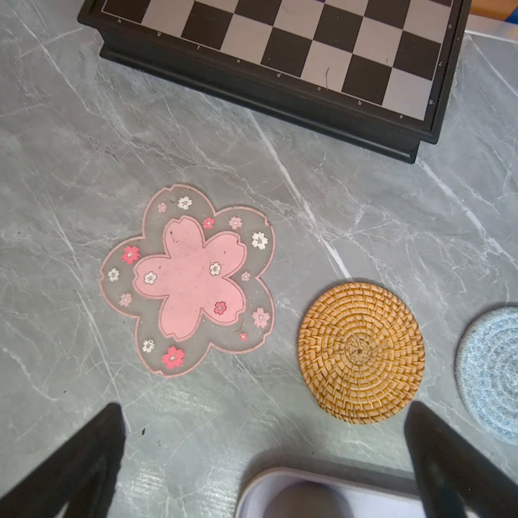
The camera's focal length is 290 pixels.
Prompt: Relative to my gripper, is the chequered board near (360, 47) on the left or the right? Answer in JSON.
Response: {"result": "right"}

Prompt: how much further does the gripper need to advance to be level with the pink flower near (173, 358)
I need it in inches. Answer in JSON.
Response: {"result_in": 4.6}

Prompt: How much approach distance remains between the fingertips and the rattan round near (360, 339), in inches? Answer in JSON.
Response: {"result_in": 5.0}

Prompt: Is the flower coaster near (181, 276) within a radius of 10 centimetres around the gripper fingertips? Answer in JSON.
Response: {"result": false}

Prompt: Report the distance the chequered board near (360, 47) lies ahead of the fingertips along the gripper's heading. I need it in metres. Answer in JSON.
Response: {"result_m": 0.234}

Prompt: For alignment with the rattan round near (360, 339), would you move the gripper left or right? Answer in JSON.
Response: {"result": "right"}

